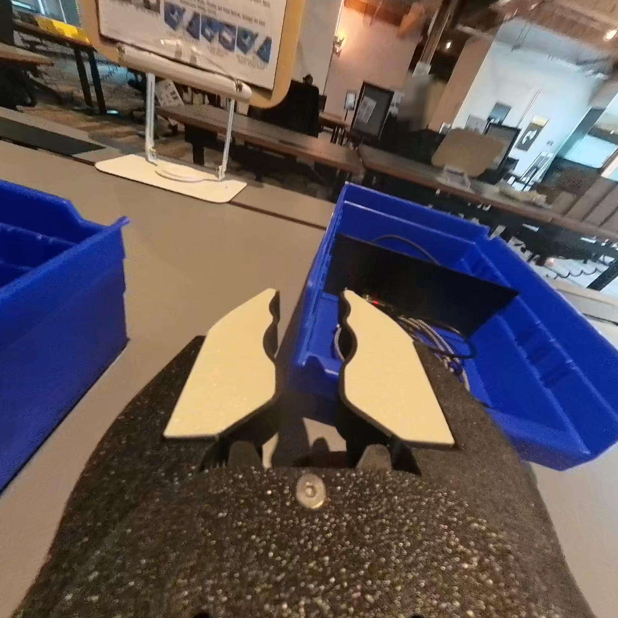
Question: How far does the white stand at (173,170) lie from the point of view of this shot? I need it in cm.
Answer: approx. 48.9 centimetres

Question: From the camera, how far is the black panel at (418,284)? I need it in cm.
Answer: approx. 28.1 centimetres

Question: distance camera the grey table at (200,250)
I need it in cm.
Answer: approx. 32.8 centimetres

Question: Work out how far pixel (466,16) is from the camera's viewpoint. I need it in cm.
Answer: approx. 419.4 centimetres

